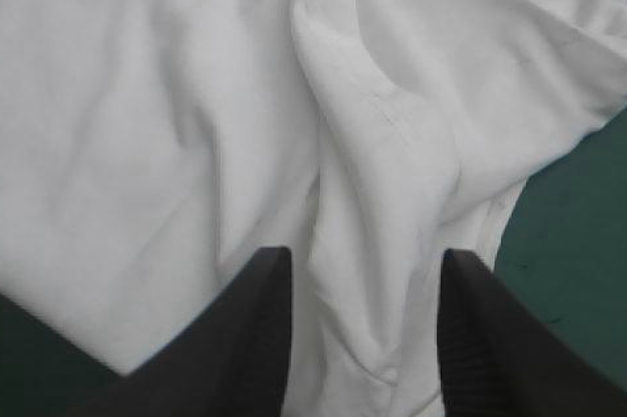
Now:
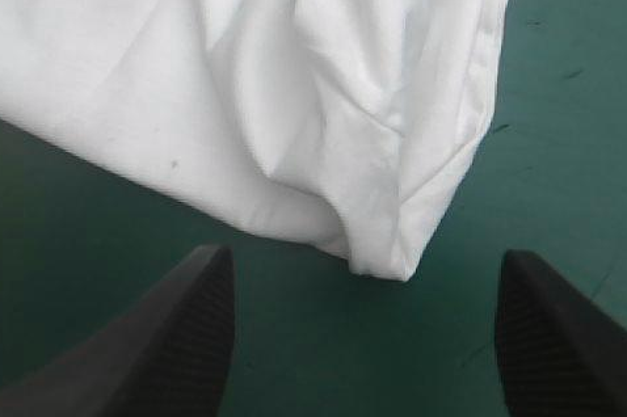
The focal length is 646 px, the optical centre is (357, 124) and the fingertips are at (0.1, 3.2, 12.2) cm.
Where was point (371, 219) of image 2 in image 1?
out of view
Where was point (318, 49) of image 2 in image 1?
[326, 299]
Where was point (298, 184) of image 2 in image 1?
out of view
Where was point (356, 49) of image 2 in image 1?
[361, 302]
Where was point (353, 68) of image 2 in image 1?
[357, 322]
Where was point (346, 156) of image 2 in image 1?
[341, 408]
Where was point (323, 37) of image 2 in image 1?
[332, 288]
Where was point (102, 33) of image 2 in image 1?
[124, 228]
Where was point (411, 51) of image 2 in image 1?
[410, 302]
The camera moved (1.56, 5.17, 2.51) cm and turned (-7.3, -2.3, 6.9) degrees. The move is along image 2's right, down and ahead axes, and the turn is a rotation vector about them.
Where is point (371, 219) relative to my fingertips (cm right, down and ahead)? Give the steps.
In image 1: out of view, so can't triangulate
Estimated depth ~ 19.3 cm
Right of the camera = (x - centre x) * depth / focal length = (371 - 357) * 19.3 / 646 = 0.4 cm
Down from the camera = (y - centre y) * depth / focal length = (219 - 124) * 19.3 / 646 = 2.8 cm
Offset = (right, down, depth) - fingertips = (0.4, 2.8, 19.3) - (0.1, 3.2, 12.2) = (0.3, -0.4, 7.1) cm
If I closed now, would that point be between the fingertips? no
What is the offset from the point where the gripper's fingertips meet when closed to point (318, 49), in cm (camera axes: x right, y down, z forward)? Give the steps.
In image 1: (326, 299)
Lens distortion: small
With the camera's turn undone = (326, 299) rotated by (7.3, 2.3, -6.9) degrees = (368, 214)
Shift in y = 214 - 49 = 165 px
Pixels from centre = 214 - 124 = 90 px
Depth = (focal length * move down - pixels from centre * move ahead) / shift = (646 * 5.17 - 90 * 2.51) / 165 = (3339.82 - 225.9) / 165 = 3113.92 / 165 = 18.9 cm
Right of the camera = (x - centre x) * depth / focal length = (318 - 357) * 18.9 / 646 = -1.1 cm
Down from the camera = (y - centre y) * depth / focal length = (49 - 124) * 18.9 / 646 = -2.2 cm
Offset = (right, down, depth) - fingertips = (-1.1, -2.2, 18.9) - (0.1, 3.2, 12.2) = (-1.2, -5.4, 6.7) cm
If I closed now, would that point be between the fingertips? no
